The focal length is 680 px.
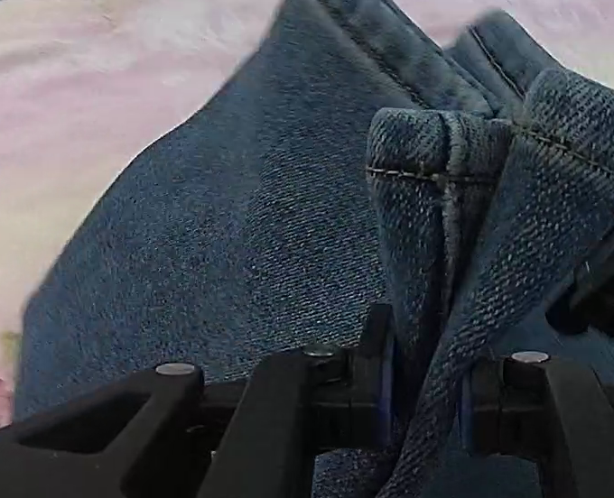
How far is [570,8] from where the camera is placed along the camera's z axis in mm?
561

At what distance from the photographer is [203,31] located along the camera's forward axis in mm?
618

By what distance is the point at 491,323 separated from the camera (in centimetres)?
12.0

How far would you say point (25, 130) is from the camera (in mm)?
532

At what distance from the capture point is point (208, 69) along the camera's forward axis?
56.4 cm

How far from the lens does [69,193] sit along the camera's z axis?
46.4 cm

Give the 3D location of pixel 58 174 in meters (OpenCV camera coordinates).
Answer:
(-0.189, -0.050, 0.483)

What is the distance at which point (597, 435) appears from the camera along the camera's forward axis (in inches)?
3.03

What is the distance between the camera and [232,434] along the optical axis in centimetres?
8.4

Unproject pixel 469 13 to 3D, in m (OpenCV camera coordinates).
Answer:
(0.145, -0.214, 0.576)

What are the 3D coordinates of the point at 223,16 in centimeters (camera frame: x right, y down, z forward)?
(-8.7, -22.4, 63.5)

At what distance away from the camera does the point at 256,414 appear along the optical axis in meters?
0.089
